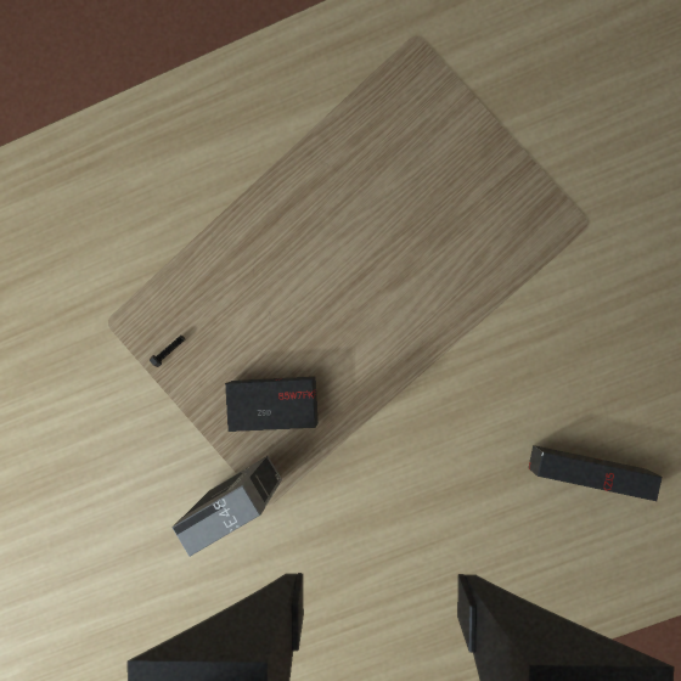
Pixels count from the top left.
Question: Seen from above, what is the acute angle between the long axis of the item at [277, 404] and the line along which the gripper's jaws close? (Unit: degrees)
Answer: Approximately 3 deg.

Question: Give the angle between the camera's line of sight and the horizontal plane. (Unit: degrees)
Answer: Approximately 86 deg.

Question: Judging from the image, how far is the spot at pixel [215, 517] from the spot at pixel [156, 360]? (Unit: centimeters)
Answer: Approximately 15 cm.

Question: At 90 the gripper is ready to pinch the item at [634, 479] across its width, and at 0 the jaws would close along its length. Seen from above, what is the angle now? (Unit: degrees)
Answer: Approximately 11 deg.

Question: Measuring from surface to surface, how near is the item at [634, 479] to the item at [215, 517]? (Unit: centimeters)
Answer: Approximately 20 cm.

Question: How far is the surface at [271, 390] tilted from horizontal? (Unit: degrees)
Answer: Approximately 0 deg.

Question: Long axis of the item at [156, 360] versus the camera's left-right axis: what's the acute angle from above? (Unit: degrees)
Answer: Approximately 40 deg.

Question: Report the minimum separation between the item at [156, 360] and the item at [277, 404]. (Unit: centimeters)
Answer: Approximately 5 cm.

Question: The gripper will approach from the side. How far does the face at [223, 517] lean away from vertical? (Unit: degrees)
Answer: Approximately 90 deg.

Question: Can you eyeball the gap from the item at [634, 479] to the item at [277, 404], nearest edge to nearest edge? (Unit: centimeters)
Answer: Approximately 17 cm.

